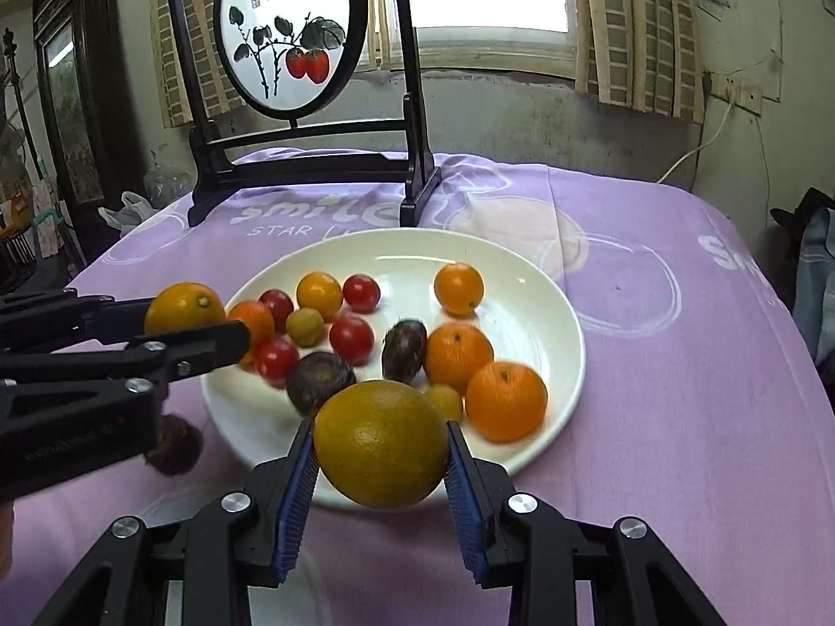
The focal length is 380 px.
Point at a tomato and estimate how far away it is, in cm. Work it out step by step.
Position in the image: (363, 294)
Edges: (342, 293), (380, 293)
Apparent size = 380 - 342 = 38 px
True size ~ 2.9 cm
Distance from the camera = focal length * true size / apparent size = 380 * 2.9 / 38 = 29.0 cm
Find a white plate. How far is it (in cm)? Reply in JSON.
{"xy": [527, 319], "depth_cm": 26.6}
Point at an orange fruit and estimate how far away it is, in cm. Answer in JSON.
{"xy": [507, 394], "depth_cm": 18.3}
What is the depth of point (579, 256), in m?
0.324
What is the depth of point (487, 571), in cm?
6.1
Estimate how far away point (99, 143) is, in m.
1.063
